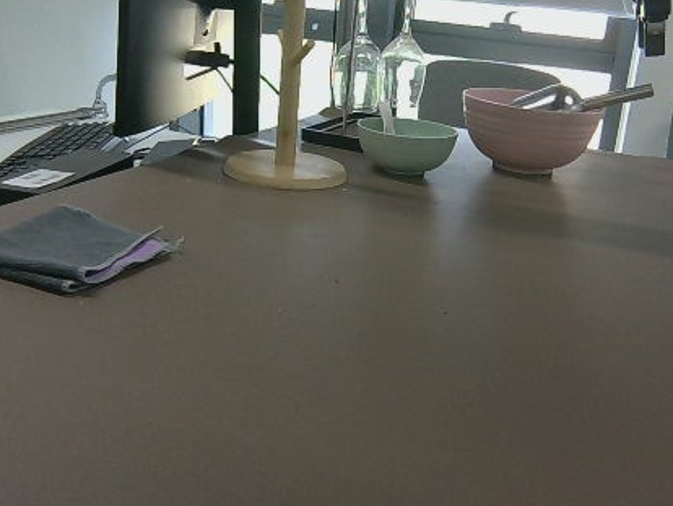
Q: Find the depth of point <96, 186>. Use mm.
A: 818
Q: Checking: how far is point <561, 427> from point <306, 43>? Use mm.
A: 534
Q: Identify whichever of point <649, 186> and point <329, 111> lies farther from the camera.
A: point <329, 111>
